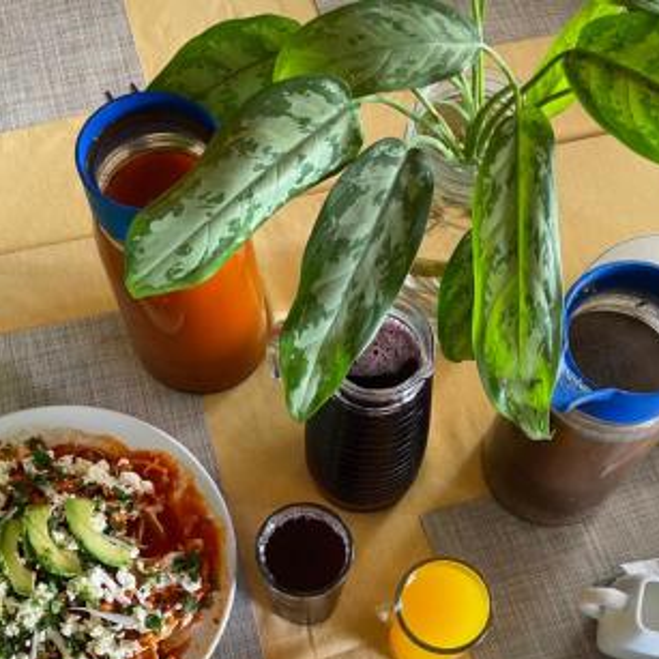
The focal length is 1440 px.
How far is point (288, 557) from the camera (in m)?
1.078
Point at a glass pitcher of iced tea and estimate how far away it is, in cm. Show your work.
Location: (189, 314)
Edges: (119, 97), (220, 389)
Apparent span = √((220 − 119)² + (389 − 97)²) = 309 px
Real span ≈ 22.1 cm
Depth = focal length × real span / apparent span = 1440 × 22.1 / 309 = 103.0 cm
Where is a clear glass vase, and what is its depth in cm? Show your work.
Location: (441, 211)
Edges: (430, 320), (456, 91)
Apparent span = √((456 − 430)² + (320 − 91)²) = 230 px
Real span ≈ 17.2 cm
Depth = focal length × real span / apparent span = 1440 × 17.2 / 230 = 107.7 cm
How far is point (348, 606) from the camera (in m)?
1.114
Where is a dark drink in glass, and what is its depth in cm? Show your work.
Location: (376, 417)
Edges: (344, 505), (417, 310)
Apparent span = √((417 − 344)² + (505 − 310)²) = 208 px
Real span ≈ 14.9 cm
Depth = focal length × real span / apparent span = 1440 × 14.9 / 208 = 103.2 cm
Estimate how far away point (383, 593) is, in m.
1.119
